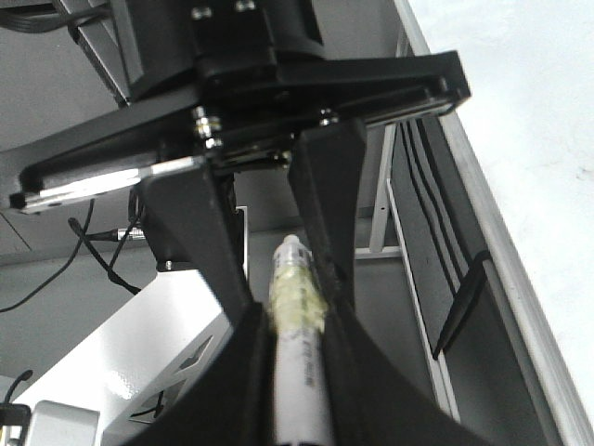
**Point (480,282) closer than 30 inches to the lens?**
Yes.

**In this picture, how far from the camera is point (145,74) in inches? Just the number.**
5.1

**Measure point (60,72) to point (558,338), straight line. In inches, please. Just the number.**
38.1

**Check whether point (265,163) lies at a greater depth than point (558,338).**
No.

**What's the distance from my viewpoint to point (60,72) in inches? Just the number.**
36.3

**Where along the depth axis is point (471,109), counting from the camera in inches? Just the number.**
18.4

